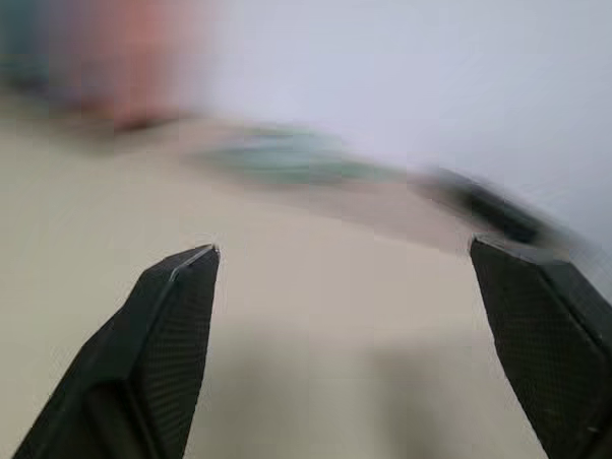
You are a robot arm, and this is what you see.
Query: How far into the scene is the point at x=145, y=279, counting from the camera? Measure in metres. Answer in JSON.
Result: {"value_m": 0.073}
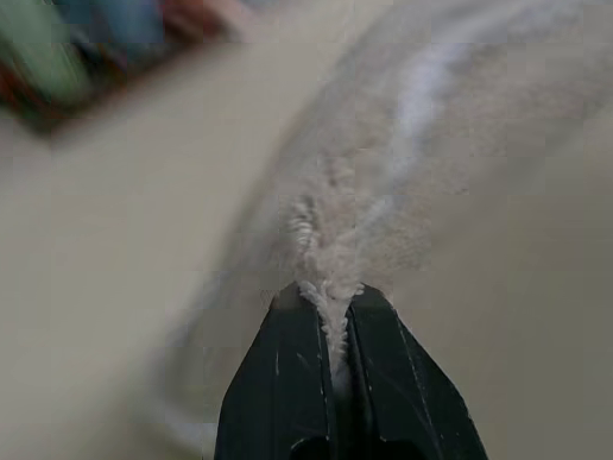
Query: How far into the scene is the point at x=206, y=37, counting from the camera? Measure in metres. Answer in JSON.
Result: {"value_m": 0.463}
